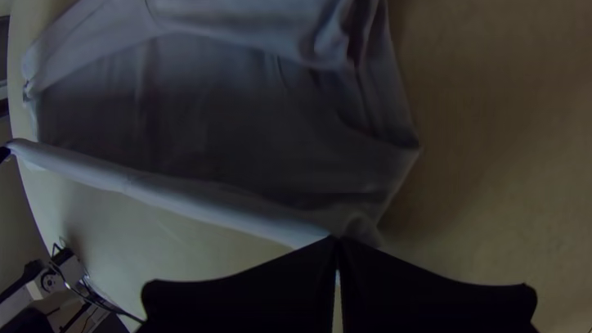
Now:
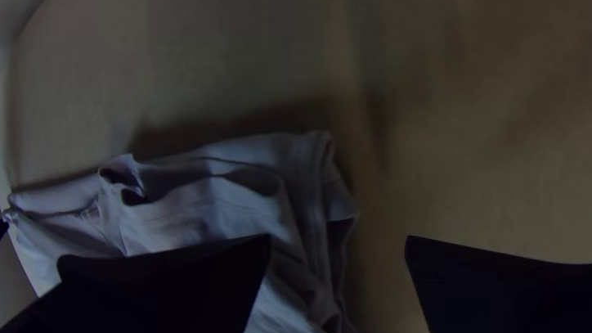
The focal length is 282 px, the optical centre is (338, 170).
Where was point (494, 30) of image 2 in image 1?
out of view
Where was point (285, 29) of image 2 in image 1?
out of view
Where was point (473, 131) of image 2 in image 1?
out of view
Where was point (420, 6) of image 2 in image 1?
out of view
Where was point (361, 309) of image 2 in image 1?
[401, 24]
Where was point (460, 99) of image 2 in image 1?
out of view
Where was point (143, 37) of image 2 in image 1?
out of view
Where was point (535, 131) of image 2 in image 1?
out of view
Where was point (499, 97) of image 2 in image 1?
out of view
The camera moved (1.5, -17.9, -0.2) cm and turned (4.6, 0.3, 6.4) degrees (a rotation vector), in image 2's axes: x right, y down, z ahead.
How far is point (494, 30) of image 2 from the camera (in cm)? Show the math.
In image 1: out of view, so can't triangulate
Depth by eye ~ 11.4 cm
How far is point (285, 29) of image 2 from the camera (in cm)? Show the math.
In image 1: out of view, so can't triangulate
Depth by eye ~ 12.8 cm
